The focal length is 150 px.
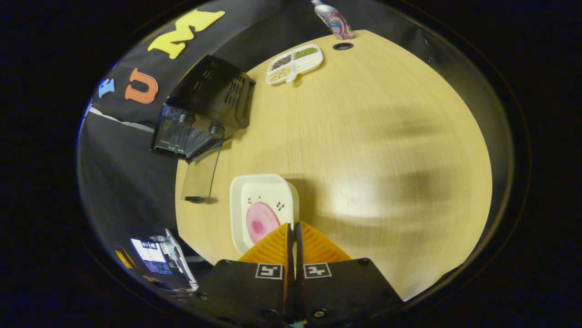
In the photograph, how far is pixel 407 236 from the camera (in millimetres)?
67

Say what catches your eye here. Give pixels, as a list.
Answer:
- white plate (262, 197)
- pink food (260, 222)
